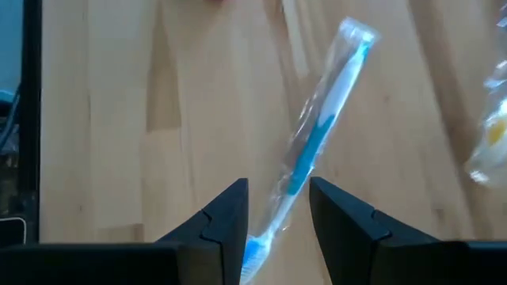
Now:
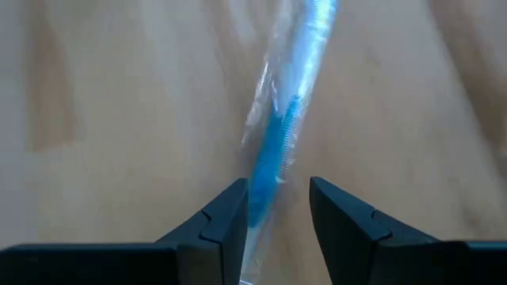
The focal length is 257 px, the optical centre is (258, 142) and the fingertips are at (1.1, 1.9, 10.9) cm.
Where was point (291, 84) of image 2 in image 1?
[328, 107]
